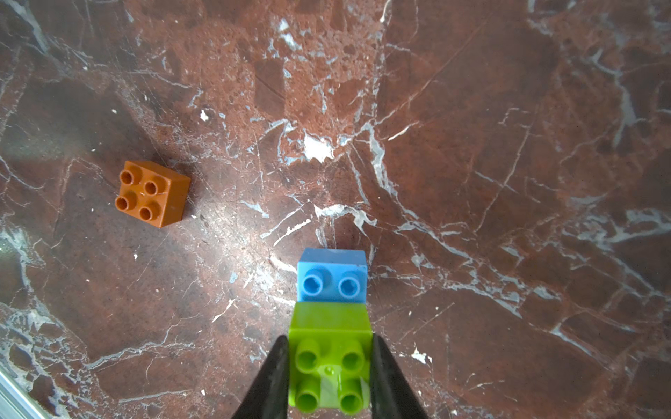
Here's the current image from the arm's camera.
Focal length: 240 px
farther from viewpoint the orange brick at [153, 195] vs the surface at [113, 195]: the surface at [113, 195]
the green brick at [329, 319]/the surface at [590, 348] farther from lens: the surface at [590, 348]
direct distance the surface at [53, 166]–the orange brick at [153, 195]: 0.10 meters
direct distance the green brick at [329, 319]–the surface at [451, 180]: 0.11 meters
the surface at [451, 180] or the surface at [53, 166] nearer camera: the surface at [451, 180]
